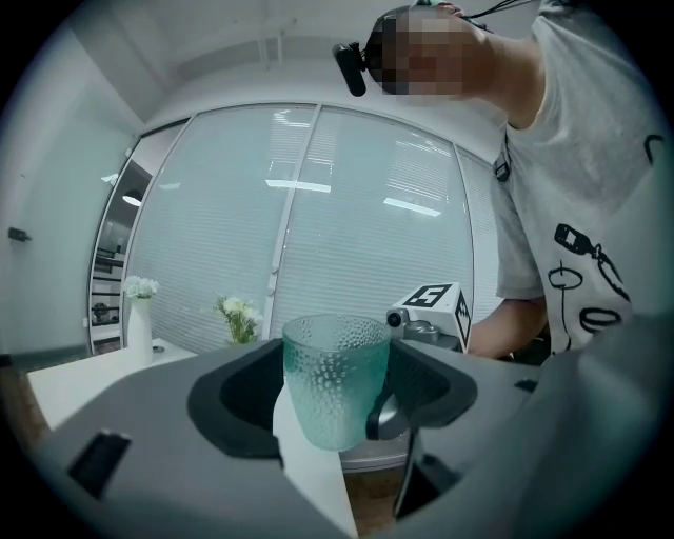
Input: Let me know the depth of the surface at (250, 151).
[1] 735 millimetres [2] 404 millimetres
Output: 1
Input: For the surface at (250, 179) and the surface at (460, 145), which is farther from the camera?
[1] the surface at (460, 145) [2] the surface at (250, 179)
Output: 1
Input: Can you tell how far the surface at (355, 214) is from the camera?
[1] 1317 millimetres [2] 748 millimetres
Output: 2
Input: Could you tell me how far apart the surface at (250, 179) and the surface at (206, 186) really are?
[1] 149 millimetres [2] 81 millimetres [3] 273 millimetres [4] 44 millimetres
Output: 3
